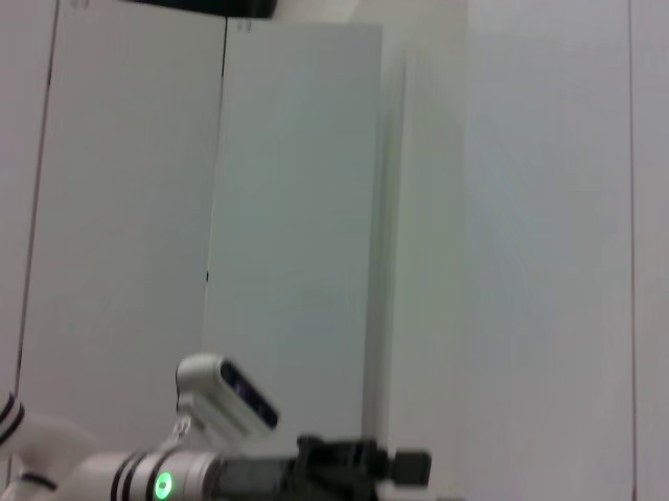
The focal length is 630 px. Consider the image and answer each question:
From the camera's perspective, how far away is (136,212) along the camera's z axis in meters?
1.504

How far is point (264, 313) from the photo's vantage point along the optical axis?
1.471 meters

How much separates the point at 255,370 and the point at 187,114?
63.7 cm

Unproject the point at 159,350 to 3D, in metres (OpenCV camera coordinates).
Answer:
(-0.415, 0.224, 1.451)

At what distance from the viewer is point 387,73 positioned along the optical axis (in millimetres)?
1639

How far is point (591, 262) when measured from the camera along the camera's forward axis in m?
0.689

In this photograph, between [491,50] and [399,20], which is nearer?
[491,50]

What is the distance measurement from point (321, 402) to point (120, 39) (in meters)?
0.991

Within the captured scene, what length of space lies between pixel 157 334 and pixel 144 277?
0.138 m

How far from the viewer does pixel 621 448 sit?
0.617 metres

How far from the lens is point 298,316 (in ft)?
4.825

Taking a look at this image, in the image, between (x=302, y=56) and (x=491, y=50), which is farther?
(x=302, y=56)

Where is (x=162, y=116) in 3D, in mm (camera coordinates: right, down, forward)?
(-432, -329, 1538)

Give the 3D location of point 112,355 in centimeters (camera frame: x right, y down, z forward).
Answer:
(-51.7, 23.3, 144.0)

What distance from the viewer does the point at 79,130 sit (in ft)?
4.963

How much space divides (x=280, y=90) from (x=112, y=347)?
719 mm

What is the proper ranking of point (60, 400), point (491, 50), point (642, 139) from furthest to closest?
point (60, 400) → point (491, 50) → point (642, 139)

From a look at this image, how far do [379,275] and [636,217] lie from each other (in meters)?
0.889

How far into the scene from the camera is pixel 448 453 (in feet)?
3.336

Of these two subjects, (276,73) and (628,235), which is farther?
(276,73)

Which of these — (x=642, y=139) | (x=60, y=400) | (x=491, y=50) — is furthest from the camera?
(x=60, y=400)

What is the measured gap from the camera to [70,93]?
1517 mm

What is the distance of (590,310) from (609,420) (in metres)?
0.115
